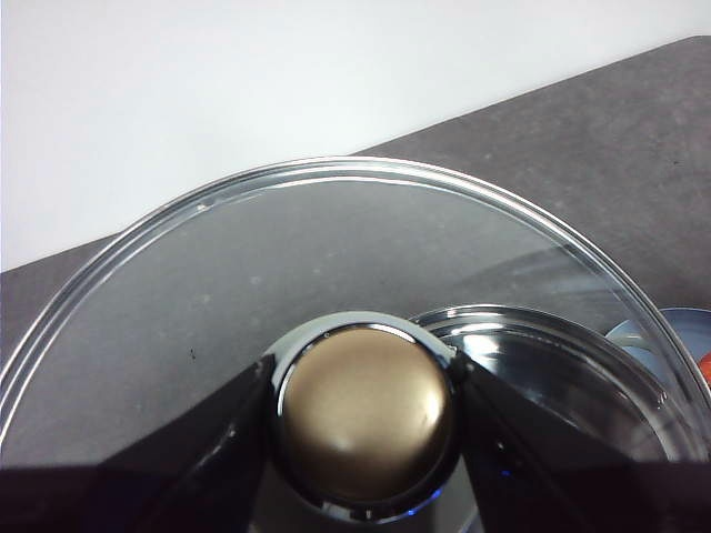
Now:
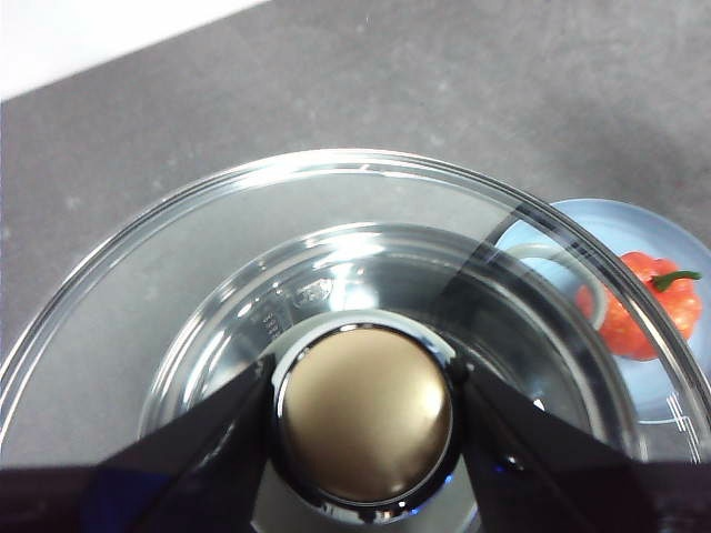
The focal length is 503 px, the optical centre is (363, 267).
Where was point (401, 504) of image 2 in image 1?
moved
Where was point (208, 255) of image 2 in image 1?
hidden
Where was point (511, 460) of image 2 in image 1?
on the gripper
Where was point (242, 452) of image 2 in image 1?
on the gripper
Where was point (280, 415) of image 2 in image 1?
moved
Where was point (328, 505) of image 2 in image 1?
moved
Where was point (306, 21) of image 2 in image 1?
[443, 151]
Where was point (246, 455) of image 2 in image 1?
on the gripper
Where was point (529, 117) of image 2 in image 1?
[639, 234]
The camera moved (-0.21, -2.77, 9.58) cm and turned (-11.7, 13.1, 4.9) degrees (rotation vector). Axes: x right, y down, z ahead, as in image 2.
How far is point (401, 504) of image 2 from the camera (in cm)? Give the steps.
In image 1: it moved, so can't triangulate
Estimated depth ≈ 10.2 cm
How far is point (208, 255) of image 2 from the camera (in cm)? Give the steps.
In image 1: hidden, so can't triangulate
Estimated depth ≈ 39.6 cm
